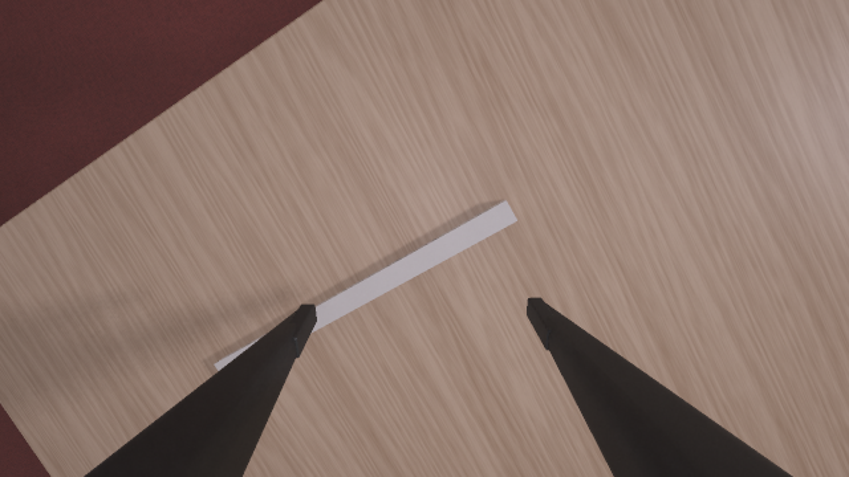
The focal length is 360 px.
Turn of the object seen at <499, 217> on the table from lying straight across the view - 31°
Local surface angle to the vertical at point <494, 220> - 90°
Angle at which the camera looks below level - 78°
